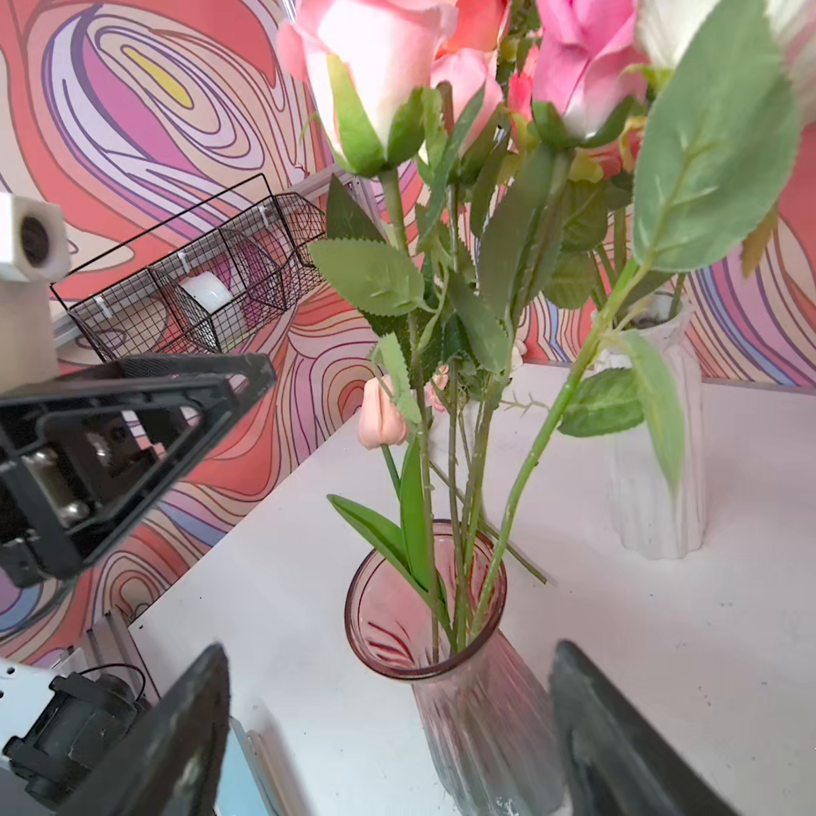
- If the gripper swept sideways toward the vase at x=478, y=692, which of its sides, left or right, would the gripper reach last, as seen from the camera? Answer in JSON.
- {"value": "right"}
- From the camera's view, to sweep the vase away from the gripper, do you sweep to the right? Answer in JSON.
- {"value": "yes"}
